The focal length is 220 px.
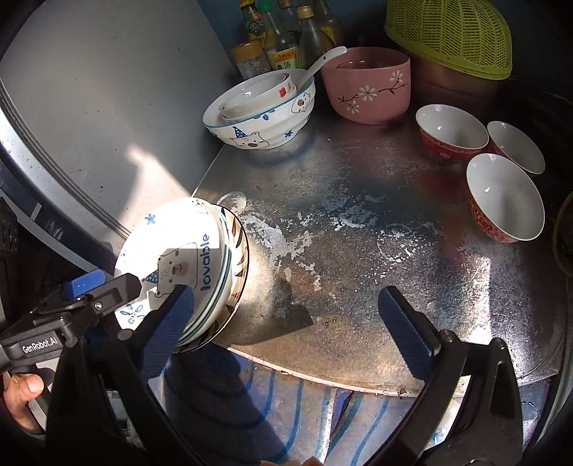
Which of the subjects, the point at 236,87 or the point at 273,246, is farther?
the point at 236,87

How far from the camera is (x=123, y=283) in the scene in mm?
115

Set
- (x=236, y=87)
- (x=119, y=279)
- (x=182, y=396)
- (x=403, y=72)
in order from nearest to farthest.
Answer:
(x=119, y=279)
(x=182, y=396)
(x=403, y=72)
(x=236, y=87)

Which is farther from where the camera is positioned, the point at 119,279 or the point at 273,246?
the point at 273,246

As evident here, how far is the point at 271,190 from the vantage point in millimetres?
306

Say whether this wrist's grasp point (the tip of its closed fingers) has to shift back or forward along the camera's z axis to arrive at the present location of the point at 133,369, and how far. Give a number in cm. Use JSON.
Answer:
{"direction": "back", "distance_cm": 8.0}

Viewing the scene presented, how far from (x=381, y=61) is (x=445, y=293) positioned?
0.377 metres

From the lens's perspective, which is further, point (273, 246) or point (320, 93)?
point (320, 93)

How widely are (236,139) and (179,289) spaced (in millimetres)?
258

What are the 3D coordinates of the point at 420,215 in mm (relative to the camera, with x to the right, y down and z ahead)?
(154, -13, 211)

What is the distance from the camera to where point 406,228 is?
0.210 meters

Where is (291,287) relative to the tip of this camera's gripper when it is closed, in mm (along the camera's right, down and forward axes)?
(7, 26, 91)

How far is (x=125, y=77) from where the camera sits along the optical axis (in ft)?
0.776

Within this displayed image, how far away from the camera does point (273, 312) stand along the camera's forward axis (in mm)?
212

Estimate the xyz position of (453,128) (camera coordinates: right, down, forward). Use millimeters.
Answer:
(248, -143, 223)

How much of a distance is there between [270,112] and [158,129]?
22.8cm

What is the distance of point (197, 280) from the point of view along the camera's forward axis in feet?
0.745

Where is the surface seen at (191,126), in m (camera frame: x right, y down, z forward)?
(-0.193, -0.213, 0.401)

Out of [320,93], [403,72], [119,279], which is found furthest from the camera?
[320,93]

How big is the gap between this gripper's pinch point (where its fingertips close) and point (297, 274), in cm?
9.9

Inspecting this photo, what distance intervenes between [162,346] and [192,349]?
0.439 ft

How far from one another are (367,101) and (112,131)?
39.8 centimetres

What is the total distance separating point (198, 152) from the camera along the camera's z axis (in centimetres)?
43.3

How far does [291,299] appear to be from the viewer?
214mm

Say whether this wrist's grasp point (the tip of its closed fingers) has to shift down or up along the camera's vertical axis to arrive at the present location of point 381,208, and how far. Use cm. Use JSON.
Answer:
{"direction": "up", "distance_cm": 5.8}

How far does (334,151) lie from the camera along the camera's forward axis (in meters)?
0.309

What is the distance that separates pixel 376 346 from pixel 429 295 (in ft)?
0.225
